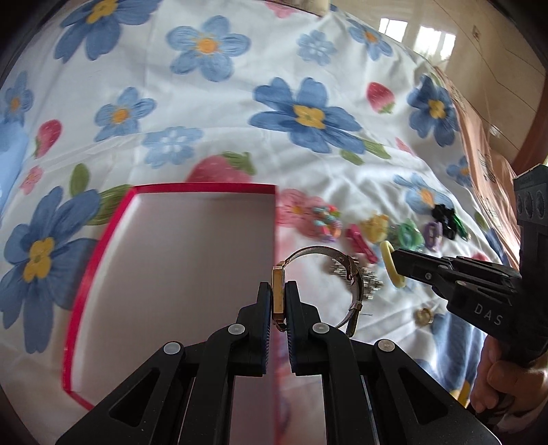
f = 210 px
Q: As seen in the photo, which lies farther from the camera: point <364, 86> or point <379, 174>?
A: point <364, 86>
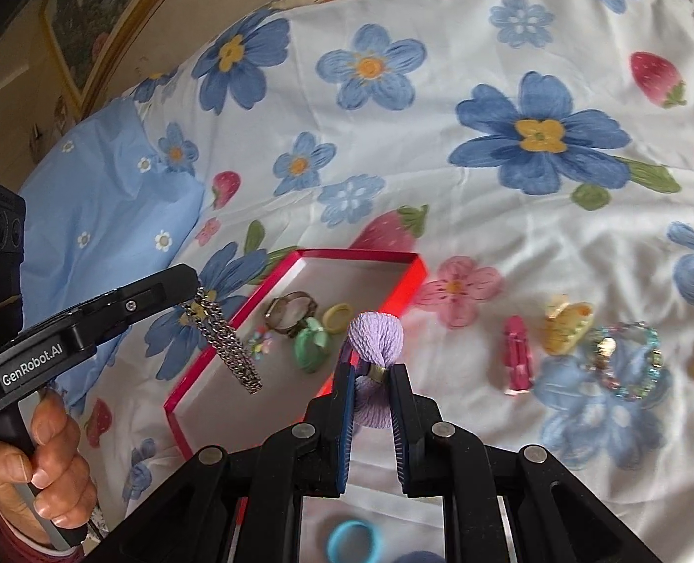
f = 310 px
Q: As seen in the photo, which lies farther from the camera: point <425, 469> or point <149, 301>?
A: point <149, 301>
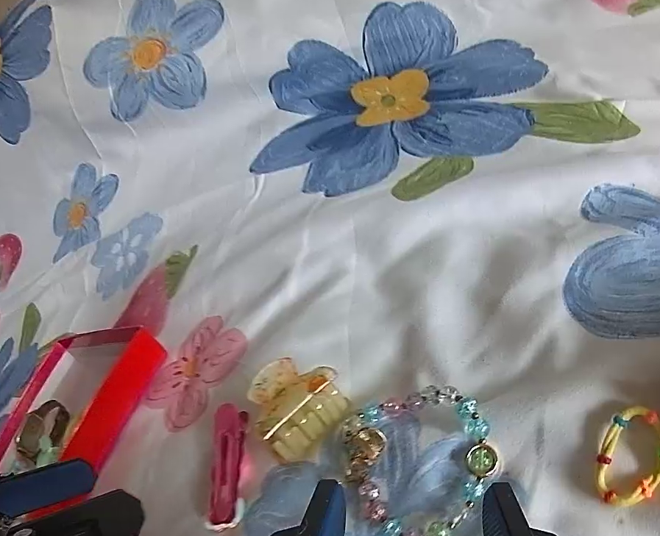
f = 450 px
Q: As seen in the photo, which lies farther from the camera: point <429, 216> or point <40, 385>?
A: point <40, 385>
